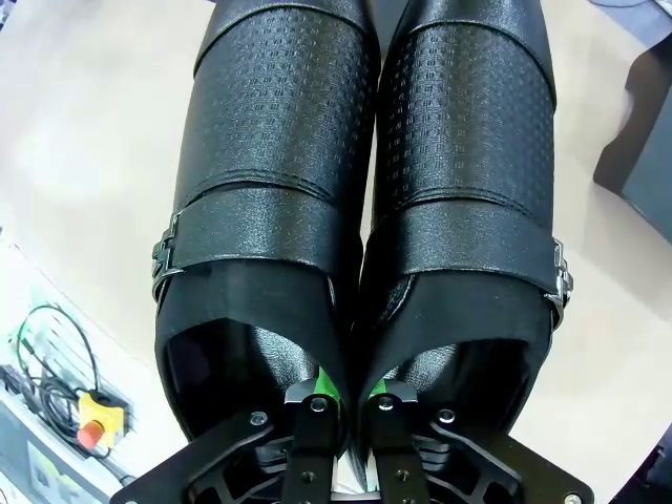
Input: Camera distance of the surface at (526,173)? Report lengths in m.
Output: As far as I can tell, the surface at (526,173) is 0.112 meters from the camera.
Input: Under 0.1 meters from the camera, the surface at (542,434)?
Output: No
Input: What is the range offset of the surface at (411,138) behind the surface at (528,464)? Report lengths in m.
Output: Subtracting the depth of the surface at (528,464) from that of the surface at (411,138) gives 0.044 meters.
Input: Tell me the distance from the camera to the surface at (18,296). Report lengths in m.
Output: The camera is separated from the surface at (18,296) by 0.540 meters.
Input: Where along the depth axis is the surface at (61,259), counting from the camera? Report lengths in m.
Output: The distance from the camera to the surface at (61,259) is 0.394 meters.
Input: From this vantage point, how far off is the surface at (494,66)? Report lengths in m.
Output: The distance from the camera to the surface at (494,66) comes out to 0.113 meters.
